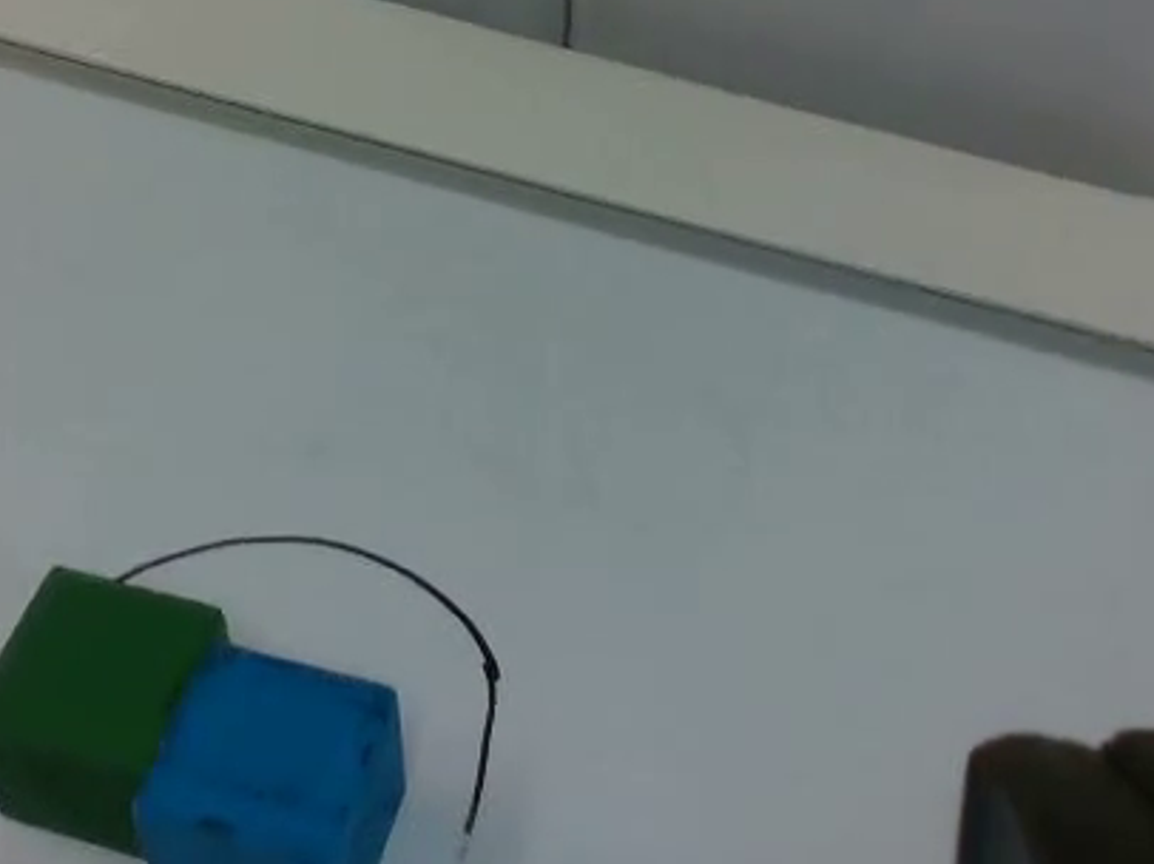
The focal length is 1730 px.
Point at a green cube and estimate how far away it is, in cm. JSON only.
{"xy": [92, 703], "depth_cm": 42.2}
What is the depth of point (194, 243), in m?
0.61
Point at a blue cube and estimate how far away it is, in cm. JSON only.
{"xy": [271, 794], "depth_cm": 40.1}
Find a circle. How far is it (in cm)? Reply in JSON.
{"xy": [487, 657], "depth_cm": 48.8}
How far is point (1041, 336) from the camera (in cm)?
57.0
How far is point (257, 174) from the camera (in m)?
0.64
